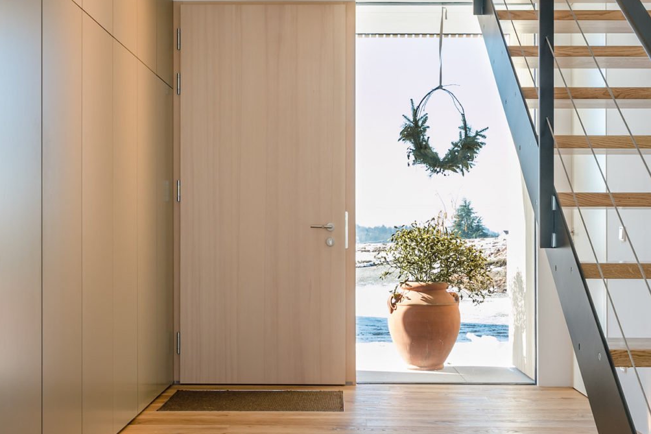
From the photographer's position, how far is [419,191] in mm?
5387

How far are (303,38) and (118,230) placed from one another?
1822 mm

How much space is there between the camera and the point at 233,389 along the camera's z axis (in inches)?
165

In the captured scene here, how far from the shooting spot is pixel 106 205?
3088 mm

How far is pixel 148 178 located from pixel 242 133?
0.77 meters

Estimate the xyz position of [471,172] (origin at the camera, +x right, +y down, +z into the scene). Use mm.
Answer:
(1158, -349, 5354)

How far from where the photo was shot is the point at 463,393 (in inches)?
160

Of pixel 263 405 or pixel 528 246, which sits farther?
pixel 528 246

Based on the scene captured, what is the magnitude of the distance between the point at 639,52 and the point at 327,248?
7.36 feet

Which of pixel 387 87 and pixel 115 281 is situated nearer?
pixel 115 281

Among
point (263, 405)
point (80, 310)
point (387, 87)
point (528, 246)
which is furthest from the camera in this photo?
point (387, 87)

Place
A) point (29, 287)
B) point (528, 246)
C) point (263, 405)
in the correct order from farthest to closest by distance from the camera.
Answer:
1. point (528, 246)
2. point (263, 405)
3. point (29, 287)

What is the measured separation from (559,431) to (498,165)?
8.22ft

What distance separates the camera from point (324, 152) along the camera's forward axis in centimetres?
431

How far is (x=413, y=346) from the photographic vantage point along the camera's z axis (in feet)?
15.1

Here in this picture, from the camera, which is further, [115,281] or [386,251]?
[386,251]

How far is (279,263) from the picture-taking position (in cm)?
430

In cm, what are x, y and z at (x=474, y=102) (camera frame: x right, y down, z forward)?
(117, -90, 533)

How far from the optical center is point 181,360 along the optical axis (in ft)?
14.1

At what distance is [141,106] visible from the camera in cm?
366

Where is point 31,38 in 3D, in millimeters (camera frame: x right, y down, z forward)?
(-1025, -622, 2368)

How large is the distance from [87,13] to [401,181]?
3050 millimetres

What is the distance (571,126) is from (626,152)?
205 cm
